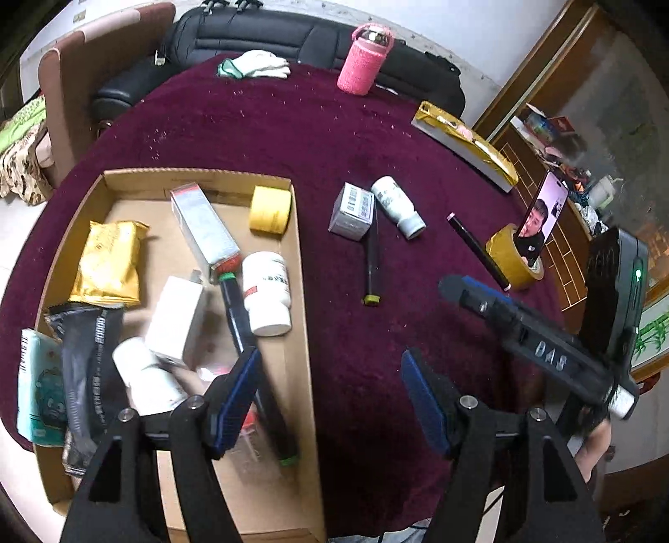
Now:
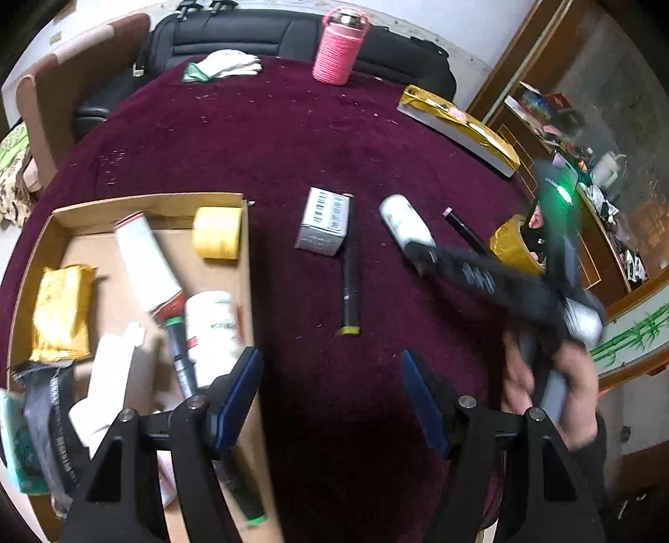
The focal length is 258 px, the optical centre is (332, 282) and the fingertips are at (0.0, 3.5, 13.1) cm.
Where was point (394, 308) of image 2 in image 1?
[406, 288]
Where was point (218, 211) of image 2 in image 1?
[272, 191]
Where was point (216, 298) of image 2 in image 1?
[272, 257]
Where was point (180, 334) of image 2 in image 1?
[233, 288]
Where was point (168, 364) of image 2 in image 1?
[218, 314]
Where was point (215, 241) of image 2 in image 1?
[269, 215]
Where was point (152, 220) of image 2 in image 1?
[206, 193]
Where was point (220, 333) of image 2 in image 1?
[275, 285]
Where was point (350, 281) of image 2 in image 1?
[373, 261]
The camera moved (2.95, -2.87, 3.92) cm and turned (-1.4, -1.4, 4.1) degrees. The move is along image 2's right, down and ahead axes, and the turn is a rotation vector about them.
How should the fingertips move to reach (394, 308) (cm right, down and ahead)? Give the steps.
In image 1: (406, 288)
Lens distortion: small
Without the rotation = (406, 288) rotated by (1.4, 1.4, -4.1) degrees = (413, 276)
Shift in y = 276 - 308 = -32 px
Pixels from centre = 276 - 282 = -6 px
Depth = (focal length * move down - pixels from centre * move ahead) / shift = (258 * (-2.87) - (-6) * 3.92) / (-32) = (-740.46 - (-23.52)) / (-32) = -716.94 / (-32) = 22.4 cm
Right of the camera: about 5.6 cm
Down from the camera: about 2.3 cm
Offset = (right, down, depth) - fingertips = (5.6, 2.3, 22.4) - (0.0, 3.5, 13.1) = (5.6, -1.2, 9.3) cm
If I closed now, would that point be between the fingertips? no
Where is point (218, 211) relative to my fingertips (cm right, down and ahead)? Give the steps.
In image 1: (272, 191)
Lens distortion: too large to triangulate
Depth by eye: about 16.8 cm
Right of the camera: about -8.2 cm
Down from the camera: about -5.1 cm
Offset = (right, down, depth) - fingertips = (-8.2, -5.1, 16.8) - (0.0, 3.5, 13.1) = (-8.2, -8.6, 3.7) cm
If I closed now, would that point be between the fingertips? no
